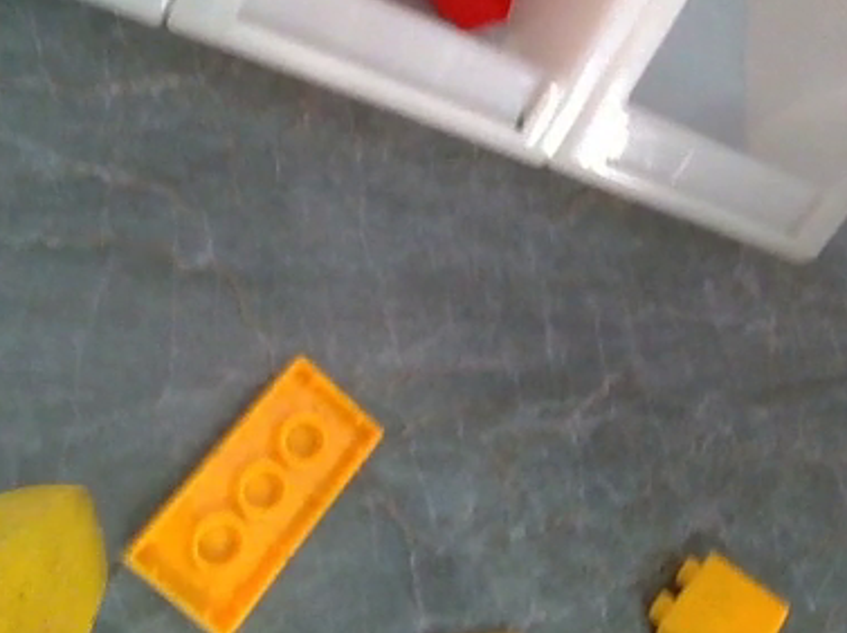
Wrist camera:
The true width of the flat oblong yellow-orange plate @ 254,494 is 3.3 centimetres.
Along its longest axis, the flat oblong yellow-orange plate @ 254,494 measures 6.4 centimetres.
